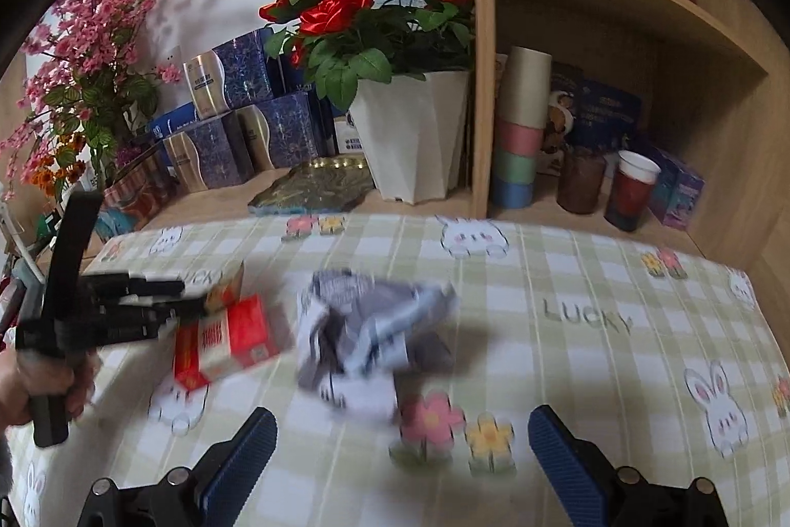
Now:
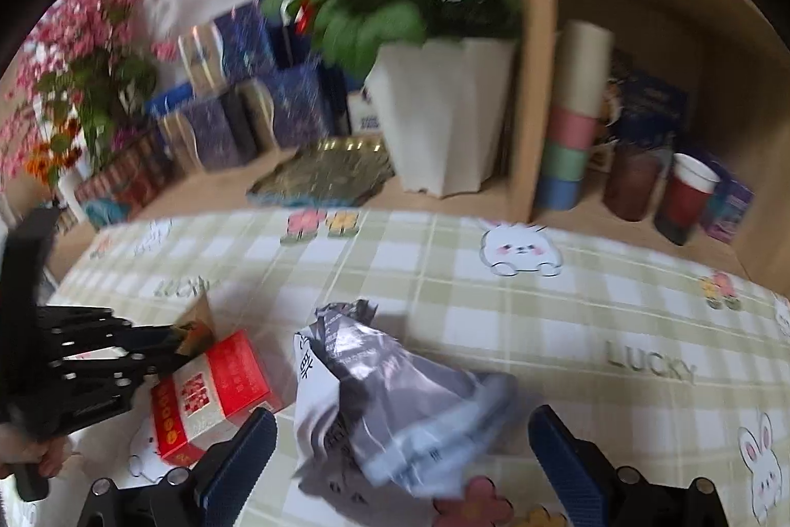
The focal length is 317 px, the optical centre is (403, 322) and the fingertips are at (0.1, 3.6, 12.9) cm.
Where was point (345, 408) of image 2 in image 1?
[333, 333]
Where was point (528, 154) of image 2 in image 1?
[481, 161]
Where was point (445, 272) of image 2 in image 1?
[412, 256]
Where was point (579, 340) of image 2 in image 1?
[520, 300]
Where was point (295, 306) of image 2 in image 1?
[295, 284]
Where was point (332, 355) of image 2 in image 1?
[325, 299]
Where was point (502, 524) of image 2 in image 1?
[457, 428]
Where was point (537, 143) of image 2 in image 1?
[488, 151]
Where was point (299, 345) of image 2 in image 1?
[301, 297]
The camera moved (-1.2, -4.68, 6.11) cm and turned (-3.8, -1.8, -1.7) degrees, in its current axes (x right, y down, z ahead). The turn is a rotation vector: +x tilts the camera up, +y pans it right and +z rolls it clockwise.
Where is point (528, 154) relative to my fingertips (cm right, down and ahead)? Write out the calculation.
Match in image 1: (481, 161)
Lens distortion: too large to triangulate
Depth by eye ≈ 25.5 cm
Right of the camera ≈ 12.0 cm
Down from the camera ≈ -16.2 cm
From the fingertips = (right, down, depth) − fingertips = (12.0, -16.2, 25.5) − (0.1, 3.6, 12.9) = (11.9, -19.8, 12.6) cm
If I closed now, would that point be between the fingertips? no
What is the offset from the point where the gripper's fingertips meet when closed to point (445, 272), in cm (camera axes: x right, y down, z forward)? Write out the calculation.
Match in image 1: (412, 256)
Lens distortion: small
Without the rotation = (412, 256) rotated by (3.8, 1.8, 1.7) degrees = (425, 234)
Disparity in y = 234 − 272 = -38 px
Pixels from centre = 234 − 322 = -88 px
Depth = (focal length × move down − pixels from centre × move ahead) ÷ disparity = (317 × (-4.68) − (-88) × 6.11) ÷ (-38) = (-1483.56 − (-537.68)) ÷ (-38) = -945.88 ÷ (-38) = 24.9 cm
Right of the camera = (x − centre x) × depth ÷ focal length = (445 − 403) × 24.9 ÷ 317 = 3.3 cm
Down from the camera = (y − centre y) × depth ÷ focal length = (272 − 322) × 24.9 ÷ 317 = -3.9 cm
From the fingertips = (right, down, depth) − fingertips = (3.3, -3.9, 24.9) − (0.1, 3.6, 12.9) = (3.2, -7.5, 12.0) cm
If I closed now, would that point be between the fingertips? no
